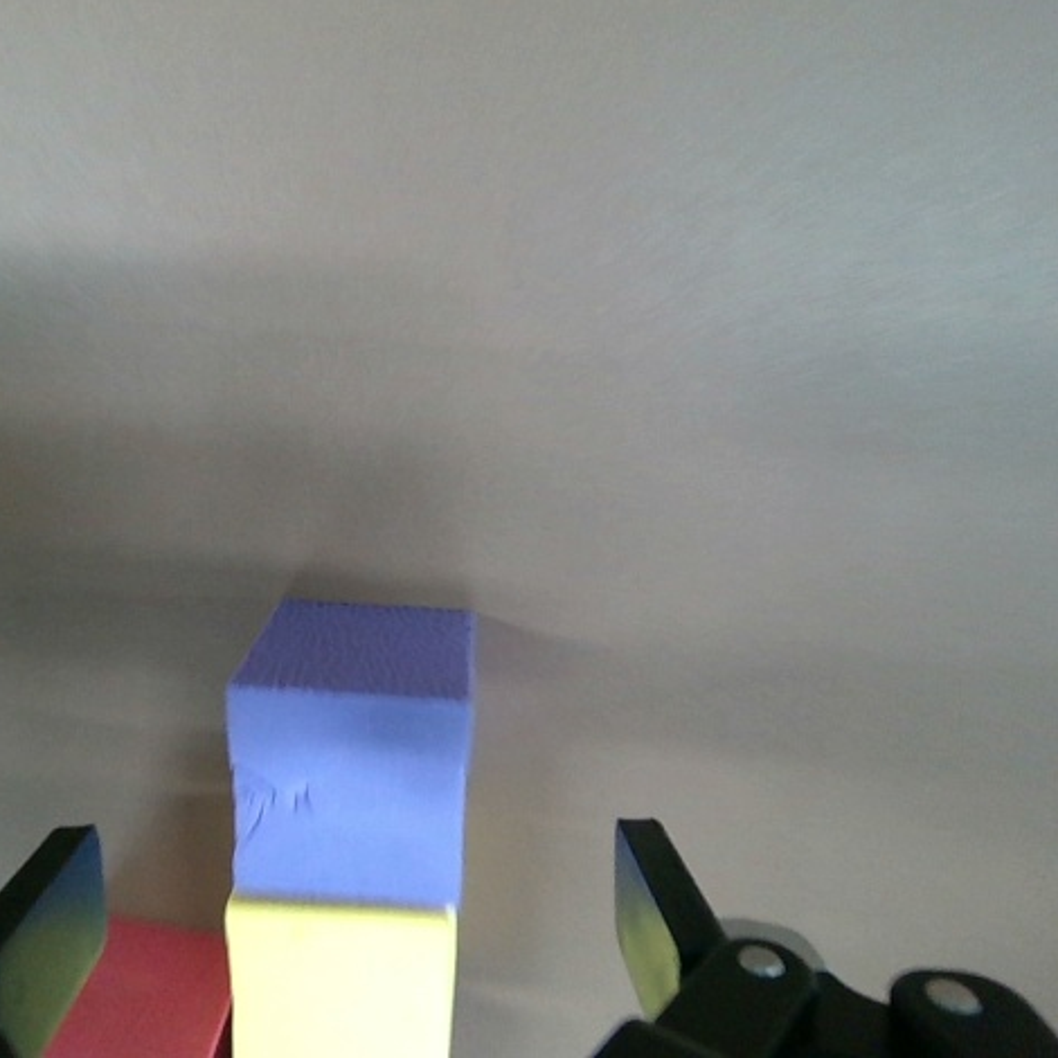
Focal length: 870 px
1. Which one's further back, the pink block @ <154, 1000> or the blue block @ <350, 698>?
The pink block
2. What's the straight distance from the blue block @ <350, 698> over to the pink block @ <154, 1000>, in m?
0.150 m
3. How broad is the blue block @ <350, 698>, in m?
0.059 m
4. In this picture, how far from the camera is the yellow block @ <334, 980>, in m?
0.231 m
